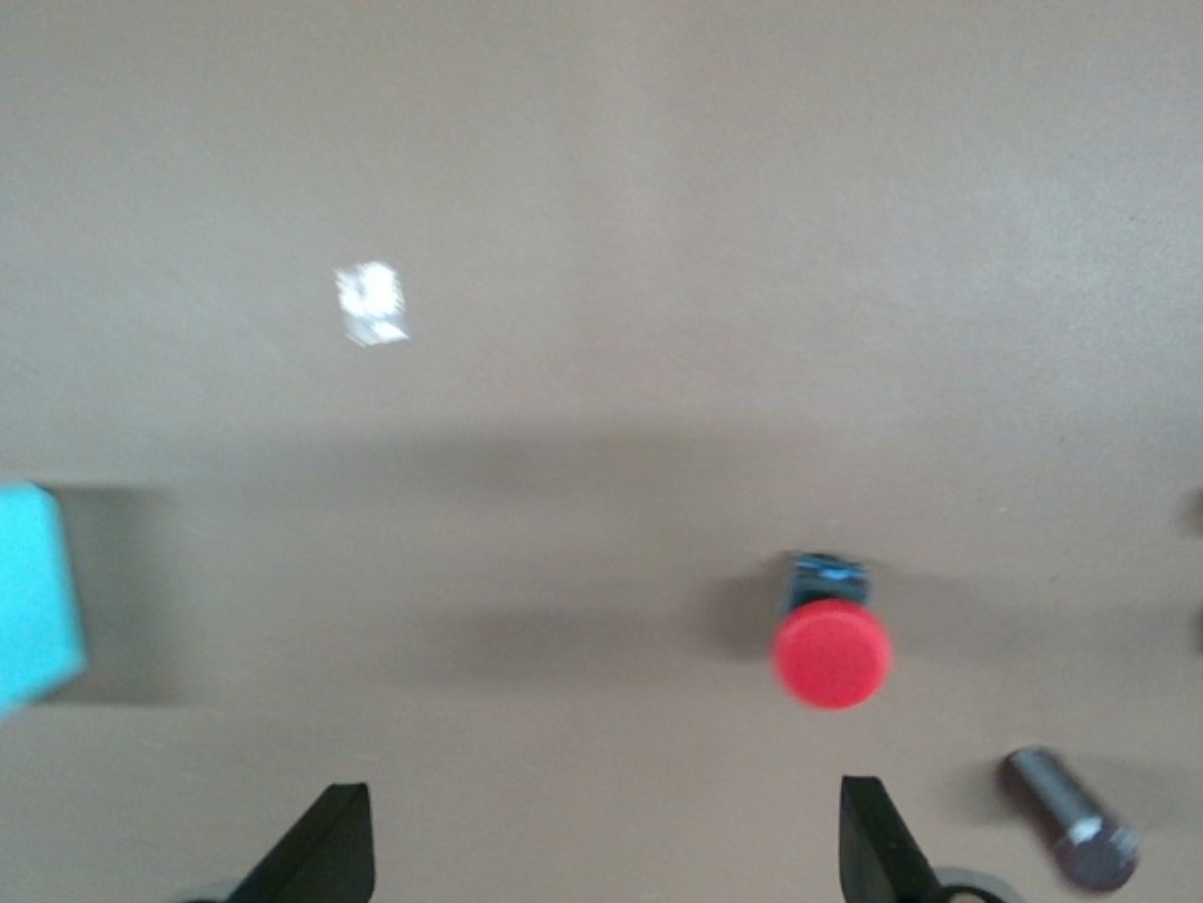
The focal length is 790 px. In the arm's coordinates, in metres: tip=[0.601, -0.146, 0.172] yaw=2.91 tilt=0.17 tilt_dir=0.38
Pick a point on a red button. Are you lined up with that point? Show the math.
Red button: at (832, 648)
Spot straight below the gripper: (696, 565)
Error right in the image ≈ 0.052 m
Error up in the image ≈ -0.007 m
Image right, in the arm's axes = (cos(yaw), sin(yaw)) = (cos(2.91), sin(2.91)) = (-0.973, 0.230)
Image up, in the arm's axes = (-sin(yaw), cos(yaw)) = (-0.230, -0.973)
Move = error right × image right + error up × image up = 0.052 × (-0.973, 0.230) + (-0.007) × (-0.230, -0.973) = (-0.049, 0.019) m
Goal = tip + move = (0.601, -0.146) + (-0.049, 0.019) = (0.552, -0.127) m
Distance to move = √((-0.049)² + 0.019²) = 0.053 m
Lined up (within 0.02 m)? 0.053 ≥ 0.02, so no
